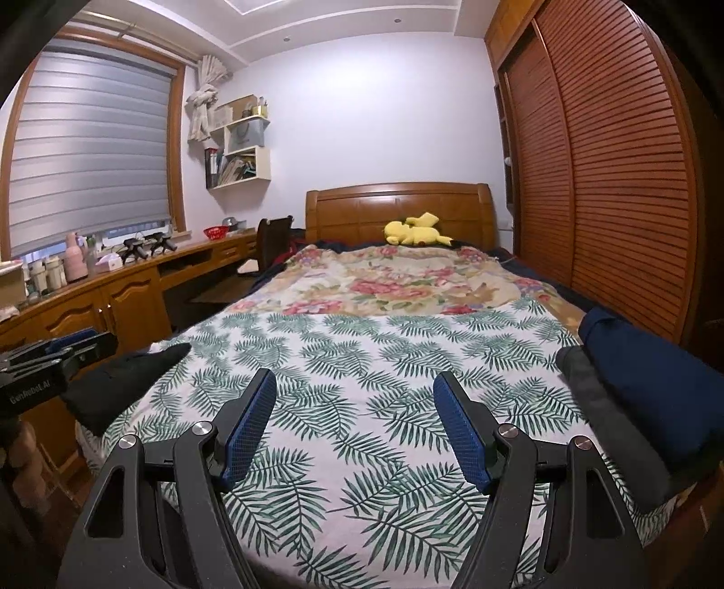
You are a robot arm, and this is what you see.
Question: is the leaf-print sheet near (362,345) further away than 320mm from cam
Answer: yes

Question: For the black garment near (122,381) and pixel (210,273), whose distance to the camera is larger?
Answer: pixel (210,273)

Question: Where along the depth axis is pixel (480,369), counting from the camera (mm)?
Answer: 546

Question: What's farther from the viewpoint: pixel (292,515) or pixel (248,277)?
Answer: pixel (248,277)

